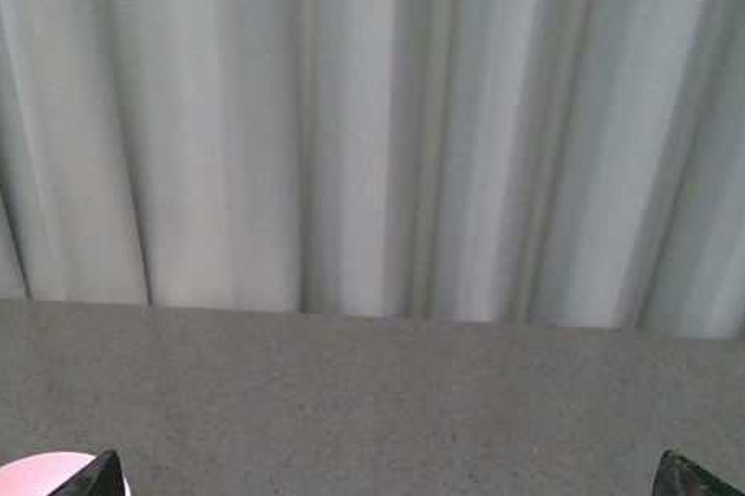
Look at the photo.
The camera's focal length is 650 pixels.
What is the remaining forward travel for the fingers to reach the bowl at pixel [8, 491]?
Approx. 25.2 centimeters.
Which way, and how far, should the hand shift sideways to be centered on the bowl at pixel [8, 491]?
Left by 22.7 centimeters.
